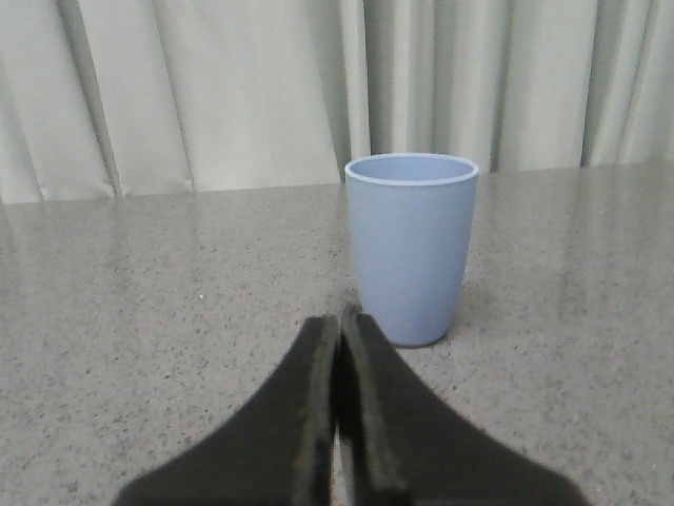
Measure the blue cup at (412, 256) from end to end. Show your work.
Physical span ~ 12.5 cm
Edges: (412, 153), (412, 346)
Span in the image = 346 - 153 = 193 px
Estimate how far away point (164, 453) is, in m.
0.24
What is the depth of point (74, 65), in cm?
60.2
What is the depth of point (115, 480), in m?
0.23
